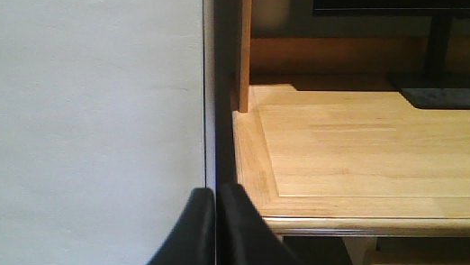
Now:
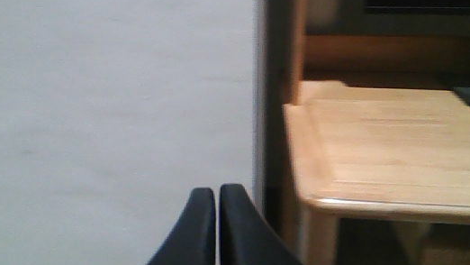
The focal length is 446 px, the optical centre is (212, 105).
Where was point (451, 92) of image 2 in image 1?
[399, 93]
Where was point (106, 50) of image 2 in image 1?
[40, 59]
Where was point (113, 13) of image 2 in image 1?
[45, 20]
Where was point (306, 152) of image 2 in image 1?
[252, 164]
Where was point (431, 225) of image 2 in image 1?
[379, 237]
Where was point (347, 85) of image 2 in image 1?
[297, 88]
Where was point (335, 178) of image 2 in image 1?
[281, 193]
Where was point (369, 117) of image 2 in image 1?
[318, 123]
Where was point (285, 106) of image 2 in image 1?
[234, 114]
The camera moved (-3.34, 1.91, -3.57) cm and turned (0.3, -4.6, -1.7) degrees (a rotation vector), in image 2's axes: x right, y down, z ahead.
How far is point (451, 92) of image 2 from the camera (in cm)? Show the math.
Same point in image 1: (399, 93)
Lens distortion: small
Corrected for the turn = (399, 93) rotated by (-0.3, 4.6, 1.7) degrees = (443, 101)
Disparity in y = 101 - 92 = 9 px, too small to triangulate
Depth ≈ 85.7 cm
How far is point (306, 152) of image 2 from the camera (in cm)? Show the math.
Same point in image 1: (252, 164)
Lens distortion: small
Corrected for the turn = (252, 164) rotated by (-0.3, 4.6, 1.7) degrees = (287, 169)
Disparity in x = 287 - 306 = -19 px
Pixels from centre = 287 - 212 = 75 px
Depth = (focal length * move right - pixels from centre * move ahead) / disparity = (446 * (-3.34) - 75 * (-3.57)) / (-19) = (-1489.64 - (-267.75)) / (-19) = -1221.89 / (-19) = 64.3 cm
